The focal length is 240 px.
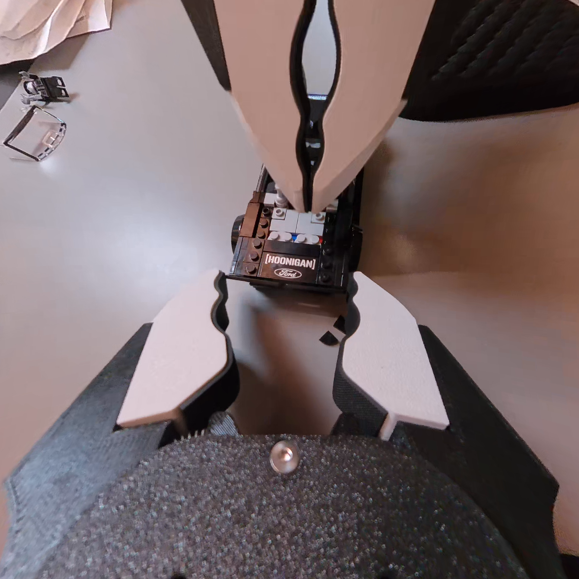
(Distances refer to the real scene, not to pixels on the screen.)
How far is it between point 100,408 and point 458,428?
88 mm

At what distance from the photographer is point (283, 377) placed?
0.14 m

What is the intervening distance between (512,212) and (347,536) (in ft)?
0.69

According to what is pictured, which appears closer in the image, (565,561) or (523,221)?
(565,561)

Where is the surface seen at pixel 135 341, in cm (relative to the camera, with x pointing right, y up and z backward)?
(-5.1, -1.7, -8.0)

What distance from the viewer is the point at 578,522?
4.28 inches

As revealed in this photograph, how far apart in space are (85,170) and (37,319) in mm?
131

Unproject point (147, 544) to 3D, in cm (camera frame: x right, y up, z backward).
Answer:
(-2.2, -4.0, -3.8)

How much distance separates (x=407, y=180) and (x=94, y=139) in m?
0.28

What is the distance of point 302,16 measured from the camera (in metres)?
0.07

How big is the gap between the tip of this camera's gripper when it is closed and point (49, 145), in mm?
259

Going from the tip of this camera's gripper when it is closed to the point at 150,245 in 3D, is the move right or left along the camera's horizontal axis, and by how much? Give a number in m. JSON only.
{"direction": "left", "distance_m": 0.100}

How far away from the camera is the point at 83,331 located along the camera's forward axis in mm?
158

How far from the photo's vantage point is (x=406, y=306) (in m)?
0.15

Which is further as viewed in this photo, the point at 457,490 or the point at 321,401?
the point at 321,401

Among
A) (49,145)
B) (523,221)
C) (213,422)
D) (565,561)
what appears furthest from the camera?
(49,145)

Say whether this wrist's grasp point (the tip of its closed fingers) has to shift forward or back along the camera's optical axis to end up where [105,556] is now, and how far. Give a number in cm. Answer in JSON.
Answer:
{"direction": "back", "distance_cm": 10.6}

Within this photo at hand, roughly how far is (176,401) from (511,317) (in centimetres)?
17.8

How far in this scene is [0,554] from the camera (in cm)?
12.0

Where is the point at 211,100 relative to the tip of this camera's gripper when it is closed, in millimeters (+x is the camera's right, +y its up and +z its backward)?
(-72, 169, -85)

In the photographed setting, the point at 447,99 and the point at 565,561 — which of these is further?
the point at 447,99

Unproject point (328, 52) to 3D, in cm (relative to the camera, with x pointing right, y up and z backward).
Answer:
(3.9, 23.5, -24.1)

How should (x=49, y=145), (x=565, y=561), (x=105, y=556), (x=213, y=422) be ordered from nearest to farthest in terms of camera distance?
(x=105, y=556) → (x=213, y=422) → (x=565, y=561) → (x=49, y=145)

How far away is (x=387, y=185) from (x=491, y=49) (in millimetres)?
144

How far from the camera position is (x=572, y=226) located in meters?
0.16

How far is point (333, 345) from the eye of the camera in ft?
0.47

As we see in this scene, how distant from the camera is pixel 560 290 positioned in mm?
145
